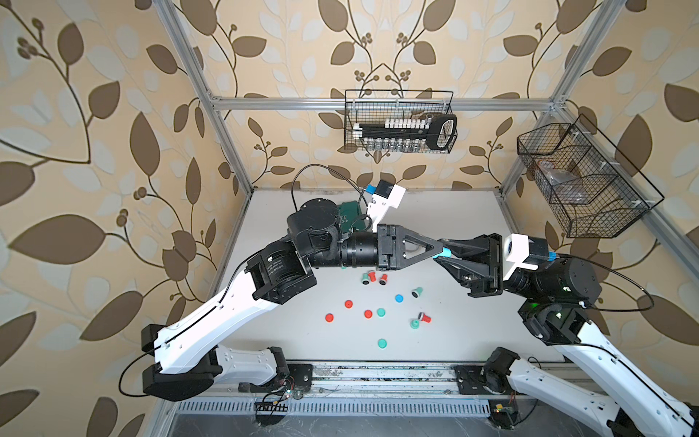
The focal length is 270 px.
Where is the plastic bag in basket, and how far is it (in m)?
(568, 188), 0.715 m
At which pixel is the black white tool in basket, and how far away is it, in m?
(439, 132), 0.853 m
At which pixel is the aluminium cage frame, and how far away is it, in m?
(551, 105), 0.919 m
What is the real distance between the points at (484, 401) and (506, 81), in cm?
97.6
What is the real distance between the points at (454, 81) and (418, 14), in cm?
23.8
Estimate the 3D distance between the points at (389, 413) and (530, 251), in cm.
61.3
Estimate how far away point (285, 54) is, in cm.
82.5
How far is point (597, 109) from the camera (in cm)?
78.9
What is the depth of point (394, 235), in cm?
39.8
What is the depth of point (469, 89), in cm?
90.6
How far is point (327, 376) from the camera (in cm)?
76.5
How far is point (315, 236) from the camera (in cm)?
35.6
